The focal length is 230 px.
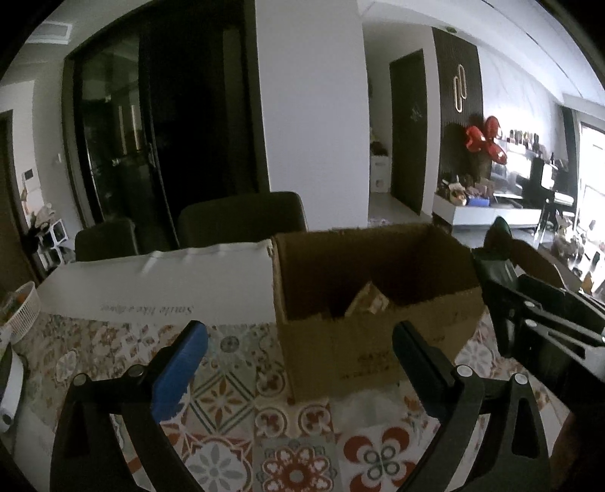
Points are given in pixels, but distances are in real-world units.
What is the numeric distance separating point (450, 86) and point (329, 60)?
5.375 feet

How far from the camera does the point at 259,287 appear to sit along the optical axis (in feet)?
1.465

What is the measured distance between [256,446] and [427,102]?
2.916 metres

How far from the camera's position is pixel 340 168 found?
49.97 inches

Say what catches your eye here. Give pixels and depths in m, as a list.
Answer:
- pale tan packet [368, 299]: 0.315 m

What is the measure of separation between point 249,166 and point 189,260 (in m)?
0.959

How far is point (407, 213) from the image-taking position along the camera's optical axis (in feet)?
8.786

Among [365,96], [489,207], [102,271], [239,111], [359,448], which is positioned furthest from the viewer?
[489,207]

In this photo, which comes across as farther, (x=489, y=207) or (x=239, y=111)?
(x=489, y=207)

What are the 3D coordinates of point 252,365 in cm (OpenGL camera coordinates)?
(-6.6, -15.1, -29.6)

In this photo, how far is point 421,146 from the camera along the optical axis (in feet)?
7.485

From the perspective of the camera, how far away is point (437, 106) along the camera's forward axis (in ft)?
5.619

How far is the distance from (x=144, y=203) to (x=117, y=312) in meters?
1.317

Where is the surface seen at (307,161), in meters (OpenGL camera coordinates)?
(0.041, 0.540, -1.230)

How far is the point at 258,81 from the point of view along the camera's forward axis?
0.965 m

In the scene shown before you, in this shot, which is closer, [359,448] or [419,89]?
[359,448]

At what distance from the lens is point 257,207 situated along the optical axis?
632 mm

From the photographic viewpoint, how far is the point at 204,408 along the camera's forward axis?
233 mm
